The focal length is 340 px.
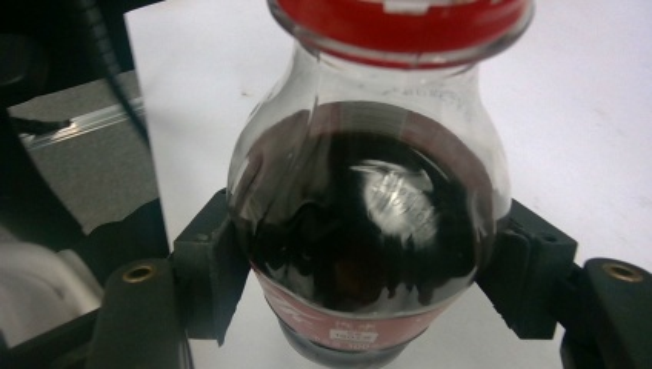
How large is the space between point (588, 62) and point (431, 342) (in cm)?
26.2

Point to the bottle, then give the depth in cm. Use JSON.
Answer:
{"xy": [368, 223], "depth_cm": 6.4}

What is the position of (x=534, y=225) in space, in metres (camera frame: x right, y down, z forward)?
(0.050, 0.010, 0.080)

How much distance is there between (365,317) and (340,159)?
33 millimetres

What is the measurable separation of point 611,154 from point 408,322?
0.232 m

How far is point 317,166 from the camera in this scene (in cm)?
6.6

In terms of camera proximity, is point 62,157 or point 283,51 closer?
point 283,51

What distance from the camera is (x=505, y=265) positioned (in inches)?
3.24

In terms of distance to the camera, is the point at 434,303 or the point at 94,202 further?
the point at 94,202

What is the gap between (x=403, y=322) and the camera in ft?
0.238

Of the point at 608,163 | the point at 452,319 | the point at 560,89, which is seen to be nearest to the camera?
the point at 452,319

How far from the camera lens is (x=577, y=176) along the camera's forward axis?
21.4 centimetres

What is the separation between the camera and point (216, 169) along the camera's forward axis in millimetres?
238

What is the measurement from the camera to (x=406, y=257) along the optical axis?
0.213 feet

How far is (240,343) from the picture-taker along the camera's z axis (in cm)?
17.5

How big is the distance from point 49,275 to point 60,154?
3.145 ft

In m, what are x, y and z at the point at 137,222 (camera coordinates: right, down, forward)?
(-0.164, 0.033, 0.291)

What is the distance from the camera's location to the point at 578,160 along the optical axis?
220 millimetres
